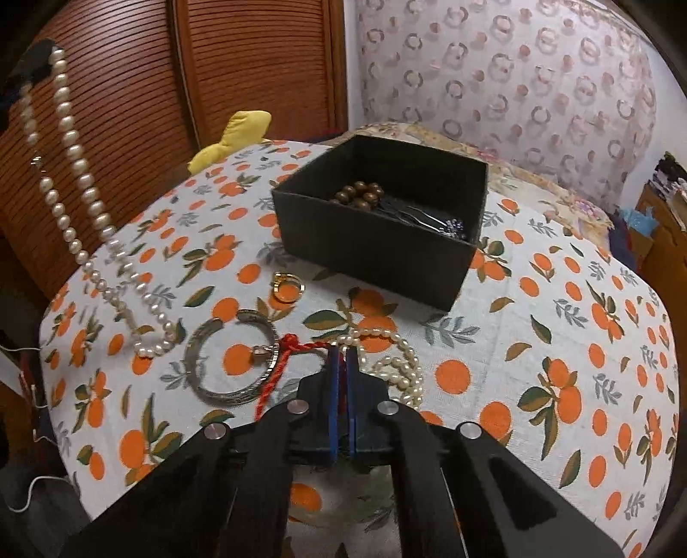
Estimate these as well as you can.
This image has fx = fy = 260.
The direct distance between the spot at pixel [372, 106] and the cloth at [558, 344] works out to 228.6 centimeters.
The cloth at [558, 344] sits 13.6 centimeters from the camera.
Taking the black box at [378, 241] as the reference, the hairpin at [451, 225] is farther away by 4.5 centimeters.
